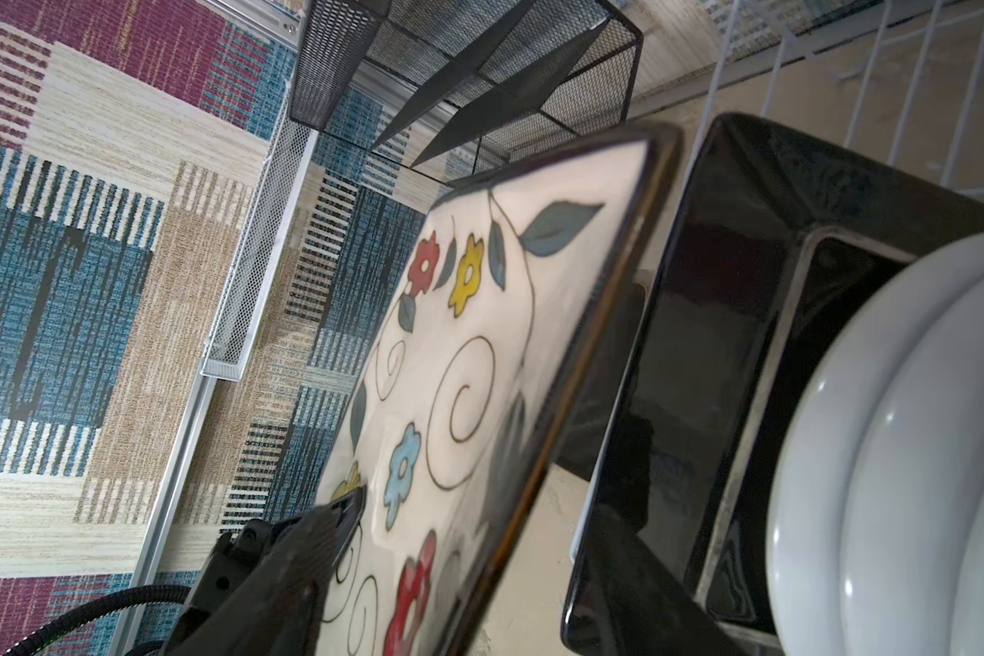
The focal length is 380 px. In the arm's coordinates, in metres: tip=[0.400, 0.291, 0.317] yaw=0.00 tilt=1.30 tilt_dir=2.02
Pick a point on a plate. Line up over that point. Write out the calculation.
Plate: at (847, 385)
Spot straight below the gripper: (680, 543)
Gap right in the picture ~ 0.062 m
Gap up in the picture ~ 0.039 m
Picture right, in the arm's axes = (cos(yaw), sin(yaw)) = (cos(0.00), sin(0.00)) = (1.000, 0.000)
Picture up, in the arm's axes = (-sin(yaw), cos(yaw)) = (0.000, 1.000)
Move = gap right * picture right + gap up * picture up = 0.062 * (1.000, 0.000) + 0.039 * (0.000, 1.000) = (0.062, 0.039) m
New position = tip + move = (0.400, 0.291) + (0.062, 0.039) = (0.462, 0.330) m
Length of the move = sqrt(0.062**2 + 0.039**2) = 0.073 m
Lined up before the move (within 0.02 m)? 0.073 >= 0.02, so no
